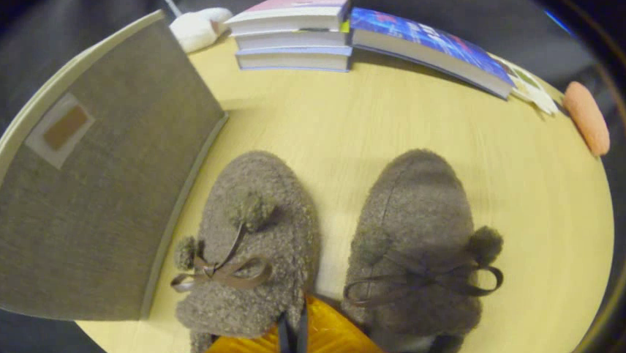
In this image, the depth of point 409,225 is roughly 11.5 centimeters.
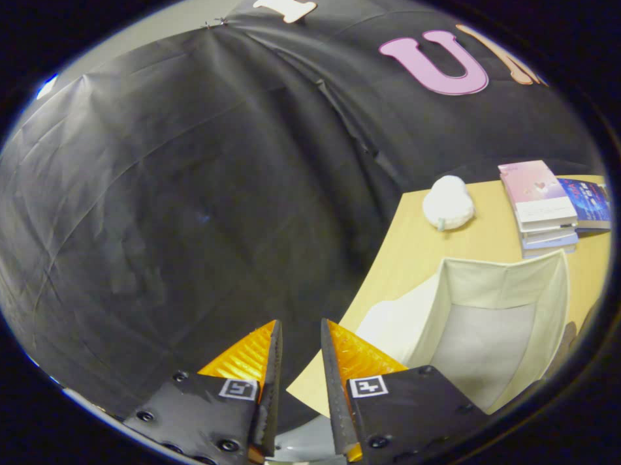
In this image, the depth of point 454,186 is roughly 43.8 centimeters.
